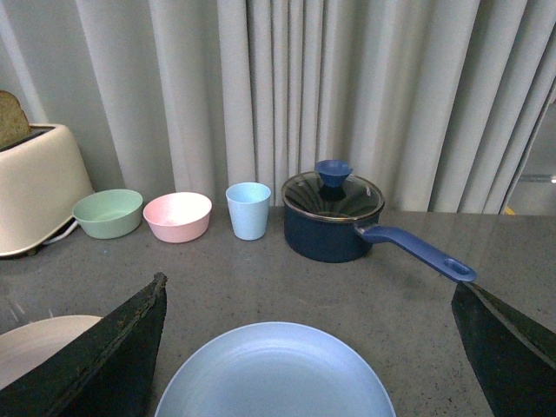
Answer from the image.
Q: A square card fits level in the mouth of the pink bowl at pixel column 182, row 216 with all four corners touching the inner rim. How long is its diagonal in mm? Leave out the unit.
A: 109
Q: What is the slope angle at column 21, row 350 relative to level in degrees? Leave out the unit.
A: 25
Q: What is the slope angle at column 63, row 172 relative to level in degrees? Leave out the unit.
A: 86
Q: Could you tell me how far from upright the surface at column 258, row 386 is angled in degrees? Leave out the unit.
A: 87
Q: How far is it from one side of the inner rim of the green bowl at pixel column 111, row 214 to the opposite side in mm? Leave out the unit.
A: 112
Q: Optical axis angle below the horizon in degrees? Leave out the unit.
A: 29
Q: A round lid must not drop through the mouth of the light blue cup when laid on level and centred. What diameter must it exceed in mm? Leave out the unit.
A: 75
